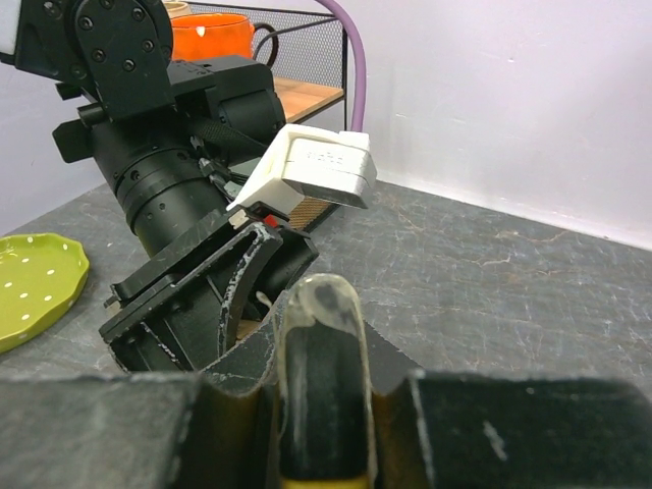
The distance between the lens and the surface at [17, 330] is 39.9 cm.
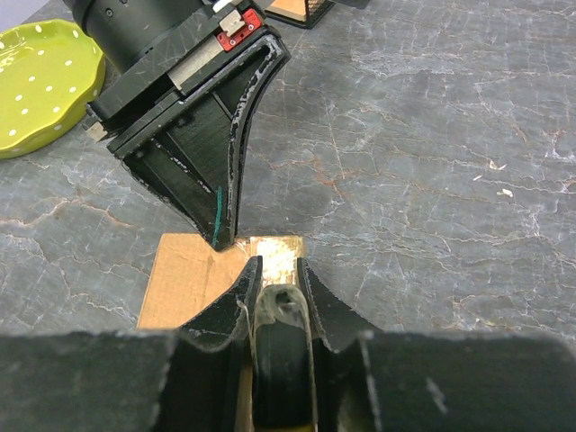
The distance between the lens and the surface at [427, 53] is 33.9 cm.
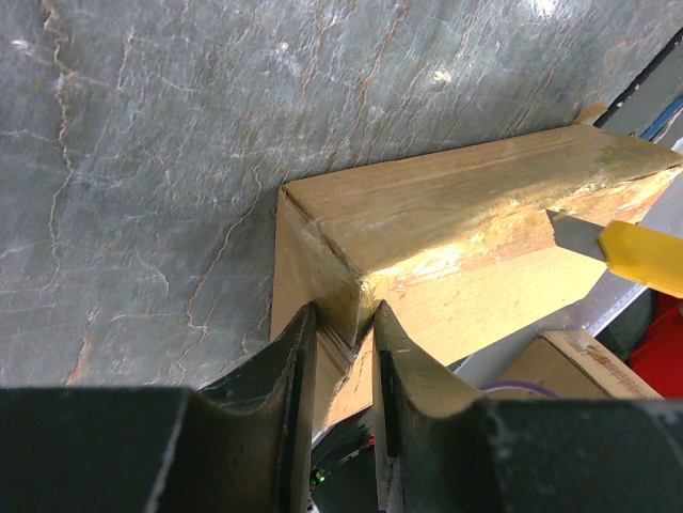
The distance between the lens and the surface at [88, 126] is 9.8 cm.
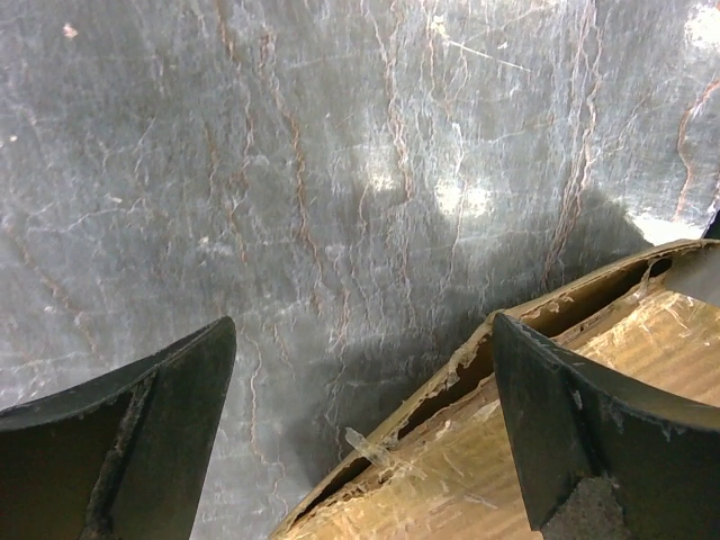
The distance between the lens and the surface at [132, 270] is 14.3 cm.
